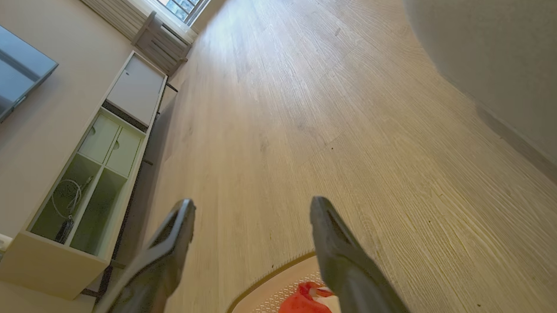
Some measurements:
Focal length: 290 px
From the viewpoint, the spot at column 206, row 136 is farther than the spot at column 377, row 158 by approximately 87.0 cm.
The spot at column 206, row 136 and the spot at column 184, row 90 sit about 117.8 cm from each other.
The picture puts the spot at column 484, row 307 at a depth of 42.3 cm.
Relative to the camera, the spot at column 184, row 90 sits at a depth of 254.2 cm.
